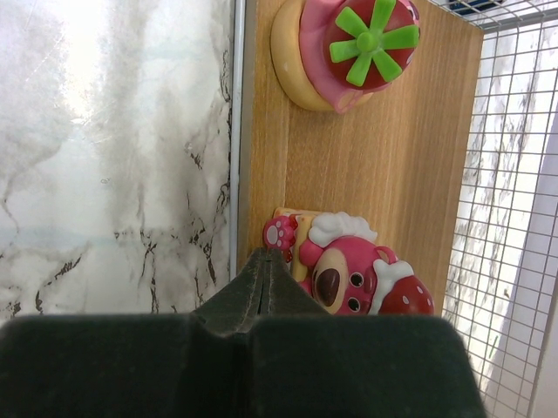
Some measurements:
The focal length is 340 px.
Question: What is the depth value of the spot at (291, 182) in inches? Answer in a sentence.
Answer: Seen from the camera, the spot at (291, 182) lies at a depth of 6.4 inches.

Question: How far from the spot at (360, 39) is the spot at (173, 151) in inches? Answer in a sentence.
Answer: Taking depth into account, the spot at (173, 151) and the spot at (360, 39) are 3.3 inches apart.

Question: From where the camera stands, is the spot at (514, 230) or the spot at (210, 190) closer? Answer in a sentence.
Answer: Measured from the camera, the closer of the spot at (514, 230) and the spot at (210, 190) is the spot at (210, 190).

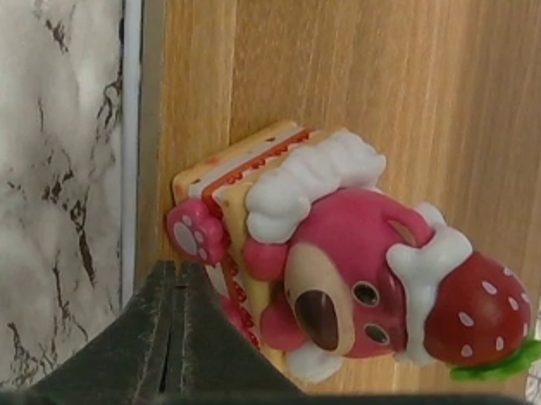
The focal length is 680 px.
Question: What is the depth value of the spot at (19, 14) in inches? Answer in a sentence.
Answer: Seen from the camera, the spot at (19, 14) lies at a depth of 5.3 inches.

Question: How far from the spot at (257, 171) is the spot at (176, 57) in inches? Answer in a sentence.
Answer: Taking depth into account, the spot at (176, 57) and the spot at (257, 171) are 1.2 inches apart.

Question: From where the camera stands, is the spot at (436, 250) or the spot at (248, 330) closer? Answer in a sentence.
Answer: Measured from the camera, the closer of the spot at (436, 250) and the spot at (248, 330) is the spot at (436, 250).

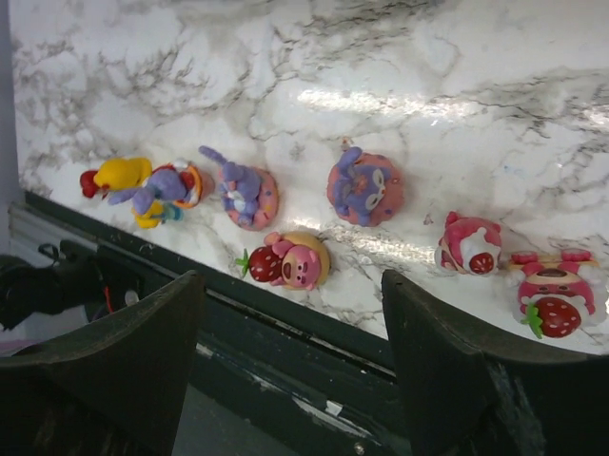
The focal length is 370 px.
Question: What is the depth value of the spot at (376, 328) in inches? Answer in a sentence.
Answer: Seen from the camera, the spot at (376, 328) lies at a depth of 12.6 inches.

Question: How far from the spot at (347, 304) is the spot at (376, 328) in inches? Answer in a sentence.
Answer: Taking depth into account, the spot at (376, 328) and the spot at (347, 304) are 1.3 inches apart.

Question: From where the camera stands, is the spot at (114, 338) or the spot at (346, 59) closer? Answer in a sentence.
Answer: Measured from the camera, the closer of the spot at (114, 338) and the spot at (346, 59) is the spot at (114, 338).

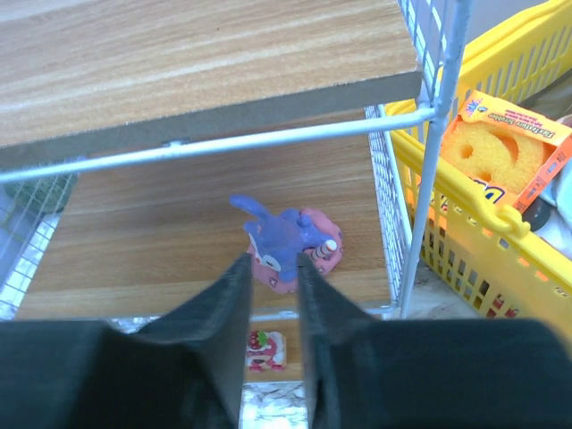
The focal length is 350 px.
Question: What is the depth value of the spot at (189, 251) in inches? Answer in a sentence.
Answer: Seen from the camera, the spot at (189, 251) lies at a depth of 10.7 inches.

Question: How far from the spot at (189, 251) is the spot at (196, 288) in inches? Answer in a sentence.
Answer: Taking depth into account, the spot at (196, 288) and the spot at (189, 251) are 1.3 inches apart.

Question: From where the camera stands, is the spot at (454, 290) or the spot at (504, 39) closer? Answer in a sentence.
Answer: Measured from the camera, the closer of the spot at (454, 290) and the spot at (504, 39) is the spot at (504, 39).

